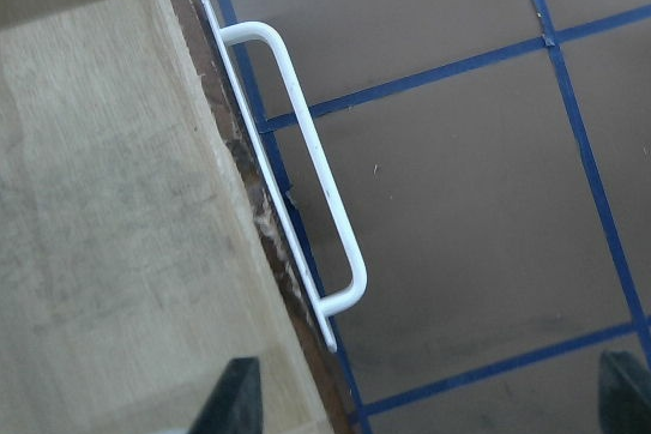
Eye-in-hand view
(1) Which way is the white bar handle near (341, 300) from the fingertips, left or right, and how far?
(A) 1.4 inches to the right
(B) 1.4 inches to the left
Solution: (B)
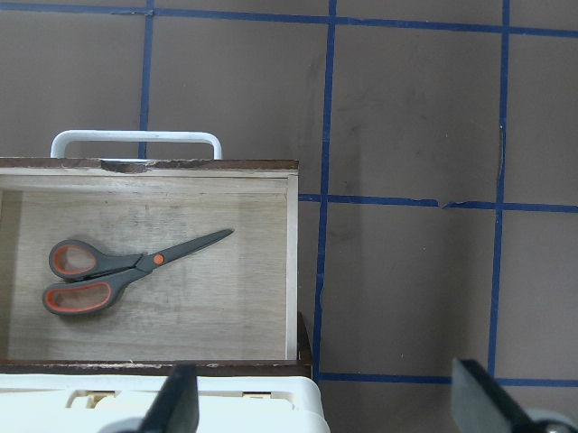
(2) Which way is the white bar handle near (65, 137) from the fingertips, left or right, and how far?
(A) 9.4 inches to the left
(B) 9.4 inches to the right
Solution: (A)
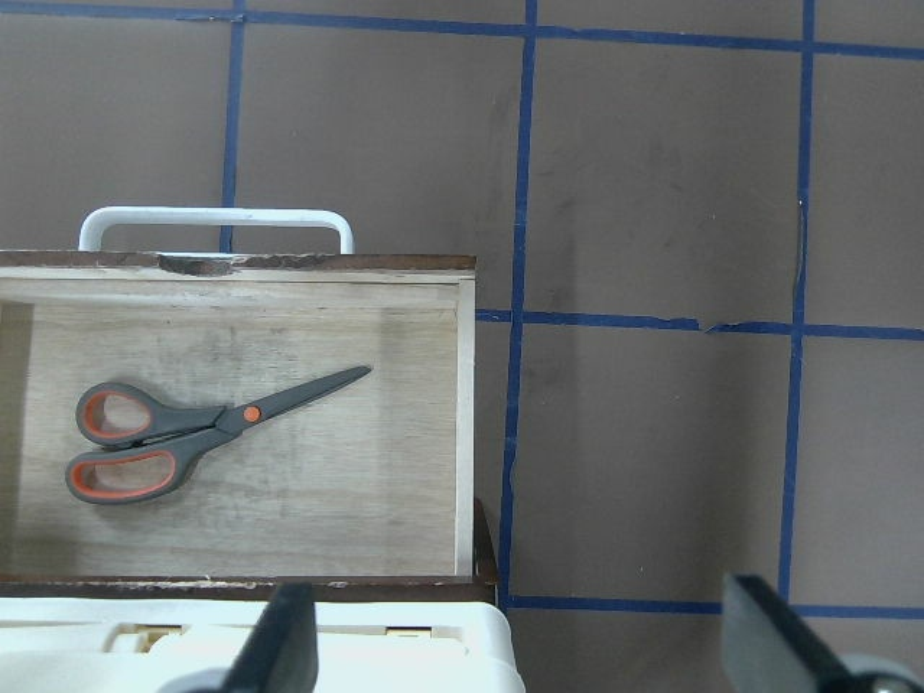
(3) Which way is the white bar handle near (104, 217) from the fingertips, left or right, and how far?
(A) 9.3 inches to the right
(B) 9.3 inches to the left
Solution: (B)
